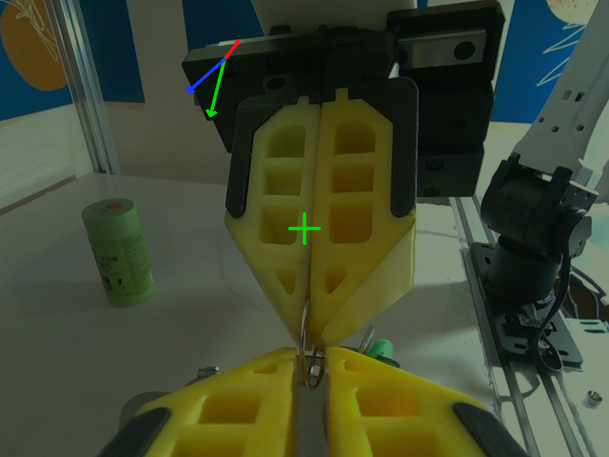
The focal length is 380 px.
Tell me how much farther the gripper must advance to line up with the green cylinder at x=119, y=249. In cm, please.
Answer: About 25.3 centimeters
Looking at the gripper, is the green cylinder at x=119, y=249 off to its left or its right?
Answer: Left
